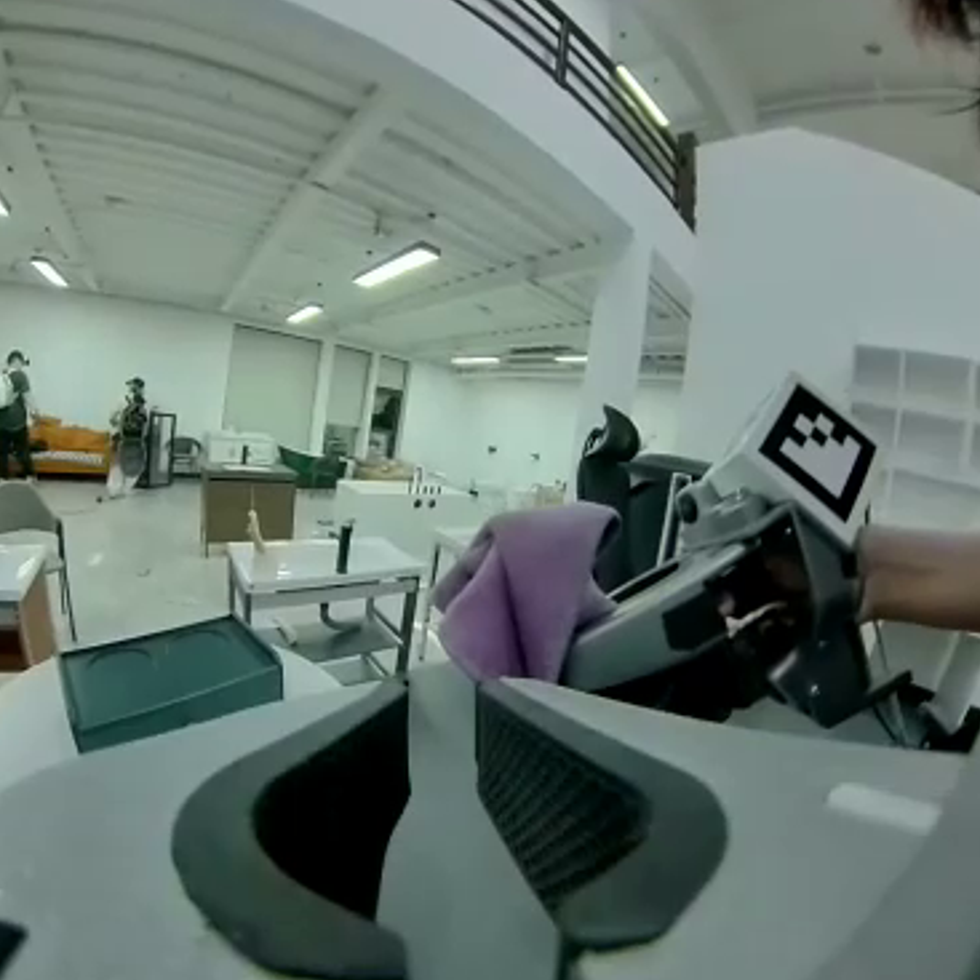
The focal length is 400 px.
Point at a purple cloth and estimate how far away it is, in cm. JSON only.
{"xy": [514, 602], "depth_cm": 17.2}
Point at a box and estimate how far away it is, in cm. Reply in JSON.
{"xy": [145, 687], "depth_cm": 35.0}
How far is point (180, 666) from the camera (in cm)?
40.2
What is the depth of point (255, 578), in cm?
120.6
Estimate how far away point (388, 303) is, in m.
4.65
